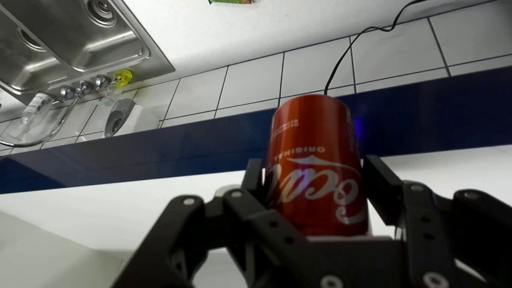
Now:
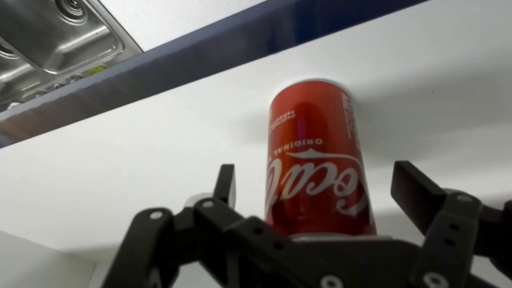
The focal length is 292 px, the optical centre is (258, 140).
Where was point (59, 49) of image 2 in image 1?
[86, 47]
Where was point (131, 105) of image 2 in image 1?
[198, 176]
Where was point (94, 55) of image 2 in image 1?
[120, 57]
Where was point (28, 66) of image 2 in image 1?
[54, 60]
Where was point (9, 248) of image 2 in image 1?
[56, 247]
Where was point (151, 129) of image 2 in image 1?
[208, 190]
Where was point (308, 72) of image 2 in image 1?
hidden
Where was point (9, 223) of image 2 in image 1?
[61, 228]
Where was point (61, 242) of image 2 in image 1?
[99, 244]
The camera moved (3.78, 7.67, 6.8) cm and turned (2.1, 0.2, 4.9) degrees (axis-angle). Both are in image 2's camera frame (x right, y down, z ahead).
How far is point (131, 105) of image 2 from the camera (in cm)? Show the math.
Same point in image 1: (198, 176)
Lens distortion: small
With the camera's turn undone = (198, 176) rotated by (-2.1, -0.2, -4.9) degrees = (200, 192)
Parallax in y = 192 − 105 = 87 px
Pixels from centre = 192 − 140 = 52 px
Depth = (focal length × move down − pixels from centre × move ahead) / parallax = (292 × 7.67 − 52 × 6.8) / 87 = (2239.64 − 353.6) / 87 = 1886.04 / 87 = 21.7 cm
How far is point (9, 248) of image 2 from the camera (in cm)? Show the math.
Same point in image 1: (56, 247)
Lens distortion: small
With the camera's turn undone = (56, 247) rotated by (-2.1, -0.2, -4.9) degrees = (62, 277)
Parallax in x = 62 − 9 = 53 px
Pixels from centre = 62 − 258 = -196 px
Depth = (focal length × move right − pixels from centre × move ahead) / parallax = (292 × 3.78 − (-196) × 6.8) / 53 = (1103.76 − (-1332.8)) / 53 = 2436.56 / 53 = 46.0 cm
